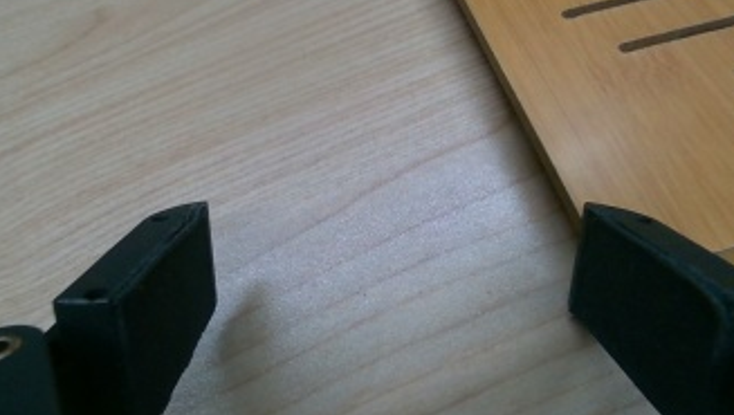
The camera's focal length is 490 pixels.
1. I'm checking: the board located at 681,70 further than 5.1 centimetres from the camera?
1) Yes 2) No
1
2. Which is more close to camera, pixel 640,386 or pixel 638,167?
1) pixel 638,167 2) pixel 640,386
2
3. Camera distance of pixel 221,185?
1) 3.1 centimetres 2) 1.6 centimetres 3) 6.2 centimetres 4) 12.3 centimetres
4
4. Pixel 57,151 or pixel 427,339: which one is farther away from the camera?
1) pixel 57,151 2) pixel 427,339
1
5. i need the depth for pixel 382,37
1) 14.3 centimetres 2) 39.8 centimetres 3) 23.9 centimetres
1
